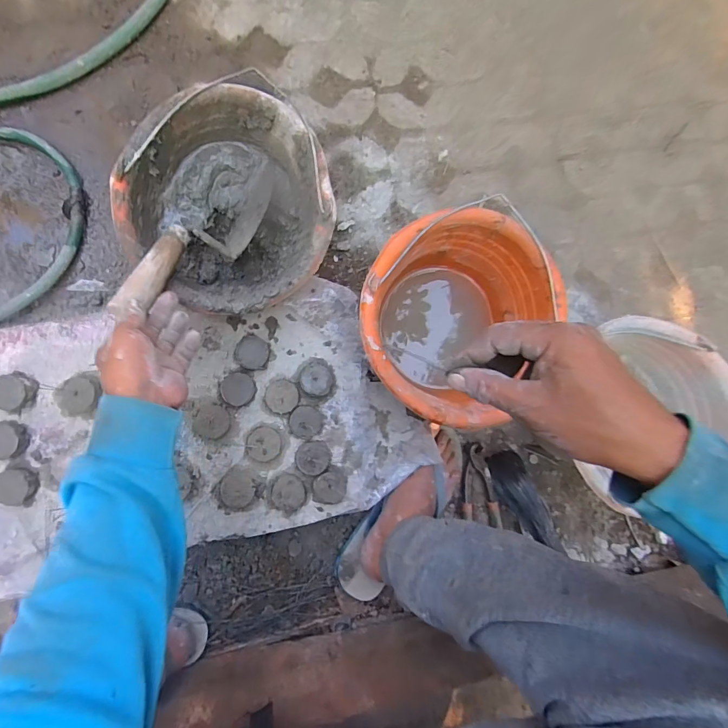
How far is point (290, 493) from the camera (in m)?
0.536
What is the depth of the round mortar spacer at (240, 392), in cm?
54.3
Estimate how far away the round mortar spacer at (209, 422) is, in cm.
54.0
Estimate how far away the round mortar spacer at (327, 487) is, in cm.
55.2
